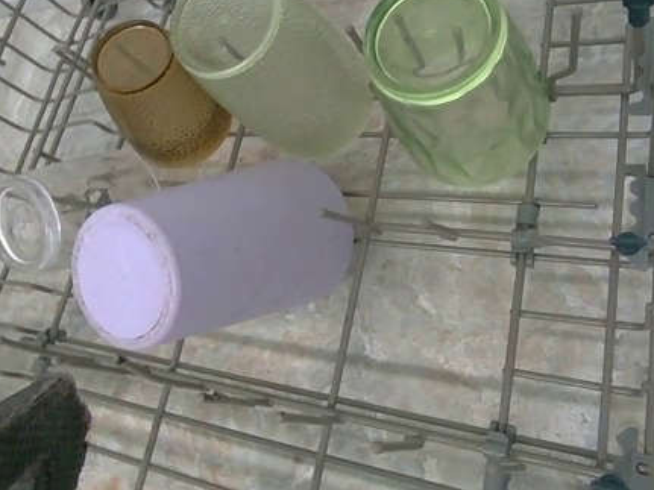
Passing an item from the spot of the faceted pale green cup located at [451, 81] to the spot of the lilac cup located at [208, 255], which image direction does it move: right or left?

left

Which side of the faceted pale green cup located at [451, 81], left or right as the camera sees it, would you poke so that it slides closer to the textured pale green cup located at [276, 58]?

right

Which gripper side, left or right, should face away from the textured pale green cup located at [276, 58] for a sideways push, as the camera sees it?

right

